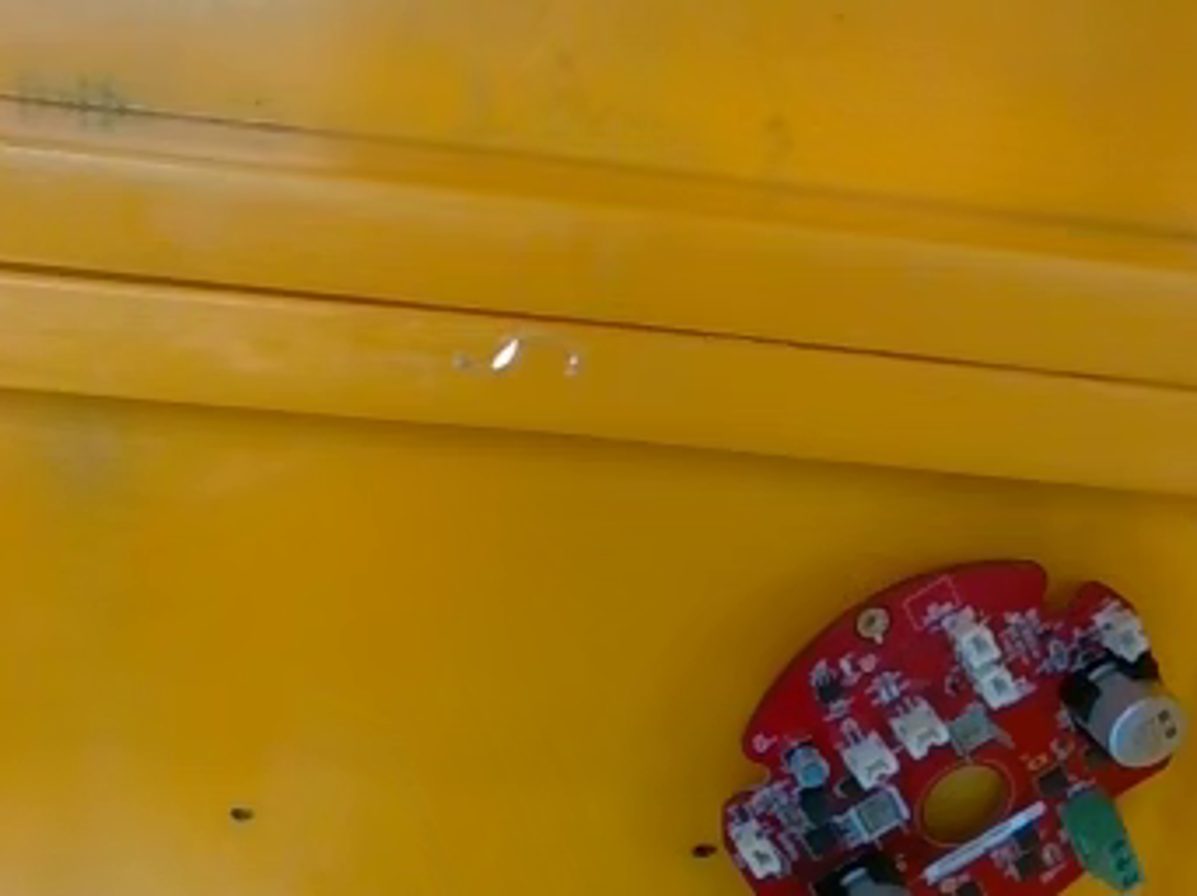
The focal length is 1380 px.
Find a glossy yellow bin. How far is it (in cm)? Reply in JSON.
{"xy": [292, 330], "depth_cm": 18.1}
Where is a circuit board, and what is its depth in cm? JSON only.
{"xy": [862, 750], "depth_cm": 26.4}
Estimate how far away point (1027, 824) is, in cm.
28.5
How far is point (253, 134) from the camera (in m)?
0.23
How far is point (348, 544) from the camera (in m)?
0.26
